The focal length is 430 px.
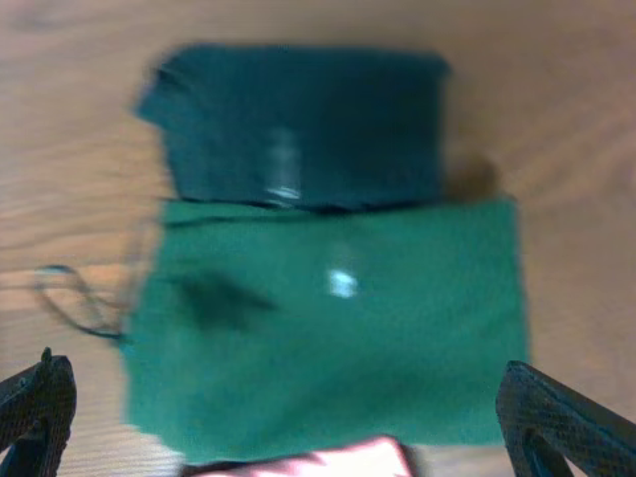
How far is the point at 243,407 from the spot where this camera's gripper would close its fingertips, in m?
0.188

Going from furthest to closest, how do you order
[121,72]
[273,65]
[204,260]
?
[121,72], [273,65], [204,260]

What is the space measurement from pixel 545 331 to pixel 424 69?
18.7 centimetres

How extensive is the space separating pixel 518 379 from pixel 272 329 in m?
0.196

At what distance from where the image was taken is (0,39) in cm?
35.3

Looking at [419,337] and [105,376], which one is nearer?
[419,337]

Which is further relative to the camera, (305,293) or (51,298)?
(51,298)

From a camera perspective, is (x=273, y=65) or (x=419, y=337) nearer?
(x=419, y=337)

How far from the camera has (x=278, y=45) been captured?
327 millimetres

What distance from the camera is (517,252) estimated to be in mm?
260

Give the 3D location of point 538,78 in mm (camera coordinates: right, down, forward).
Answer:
(152, -111, 307)

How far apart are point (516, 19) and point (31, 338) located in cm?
43.2

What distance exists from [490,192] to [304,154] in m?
0.130

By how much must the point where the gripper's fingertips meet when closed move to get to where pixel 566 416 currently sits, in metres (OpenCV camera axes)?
(0.050, -0.004, -0.018)

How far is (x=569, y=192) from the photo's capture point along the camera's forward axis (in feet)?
0.970

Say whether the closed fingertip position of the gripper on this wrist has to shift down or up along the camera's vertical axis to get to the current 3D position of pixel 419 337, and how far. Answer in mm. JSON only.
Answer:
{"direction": "down", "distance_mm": 25}

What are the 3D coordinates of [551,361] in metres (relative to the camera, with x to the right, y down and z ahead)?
(0.148, 0.078, 0.283)

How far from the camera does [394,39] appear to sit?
321mm

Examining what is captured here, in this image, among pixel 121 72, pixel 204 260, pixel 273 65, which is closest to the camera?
pixel 204 260

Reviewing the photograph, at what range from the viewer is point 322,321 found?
272 mm

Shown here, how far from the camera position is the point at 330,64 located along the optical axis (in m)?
0.294

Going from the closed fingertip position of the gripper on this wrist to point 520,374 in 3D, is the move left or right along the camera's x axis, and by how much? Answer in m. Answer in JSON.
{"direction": "right", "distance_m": 0.049}

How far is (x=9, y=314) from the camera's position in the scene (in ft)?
1.049

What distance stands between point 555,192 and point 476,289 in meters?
0.095

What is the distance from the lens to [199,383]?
25.9 centimetres

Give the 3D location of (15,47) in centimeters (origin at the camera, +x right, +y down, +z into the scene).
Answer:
(-26.4, -16.7, 35.1)

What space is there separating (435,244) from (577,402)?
7.54 inches
